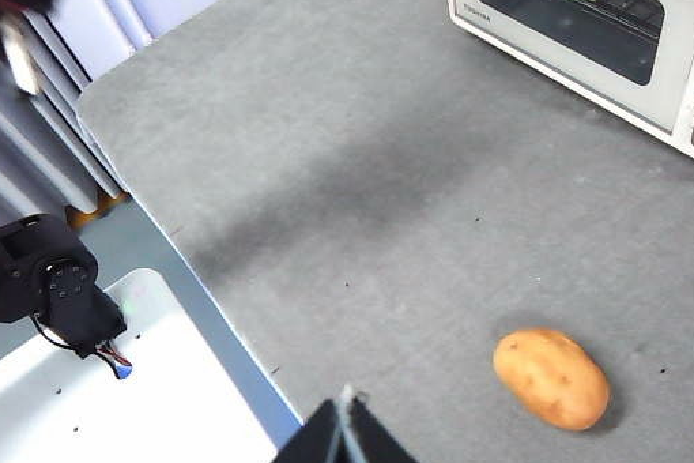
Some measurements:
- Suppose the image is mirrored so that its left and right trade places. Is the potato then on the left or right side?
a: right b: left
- b
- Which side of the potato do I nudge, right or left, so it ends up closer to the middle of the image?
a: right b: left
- a
